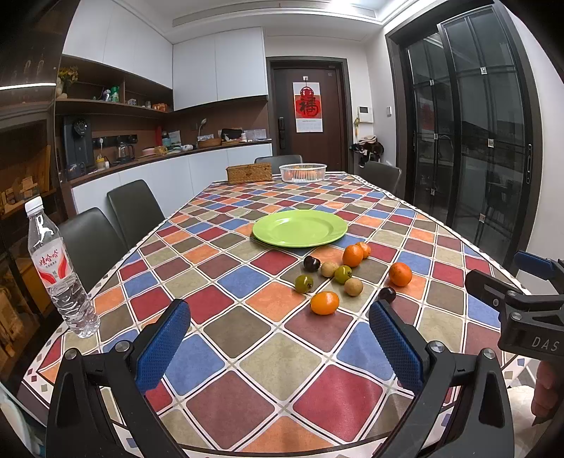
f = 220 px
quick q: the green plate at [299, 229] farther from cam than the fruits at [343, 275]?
yes
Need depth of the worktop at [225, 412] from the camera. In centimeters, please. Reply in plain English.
Along the camera's viewing axis, the worktop at [225, 412] is 15.1 cm out.
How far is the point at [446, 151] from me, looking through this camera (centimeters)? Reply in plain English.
The point at [446, 151] is at a depth of 123.3 cm.
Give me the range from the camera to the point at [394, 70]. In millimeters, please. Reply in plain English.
Along the camera's viewing axis, the point at [394, 70] is 1401 mm out.
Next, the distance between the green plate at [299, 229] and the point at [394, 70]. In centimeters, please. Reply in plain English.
From the green plate at [299, 229] to the point at [394, 70] it is 214.2 cm.
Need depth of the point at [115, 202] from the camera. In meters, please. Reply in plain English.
From where the picture was taken, the point at [115, 202] is about 0.881 m away.
